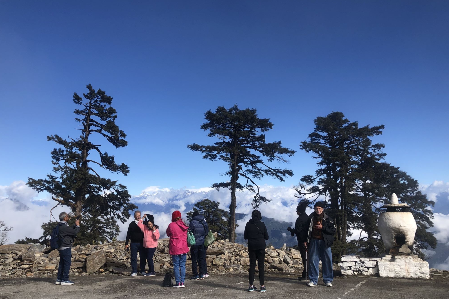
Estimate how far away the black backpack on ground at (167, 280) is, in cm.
730.1
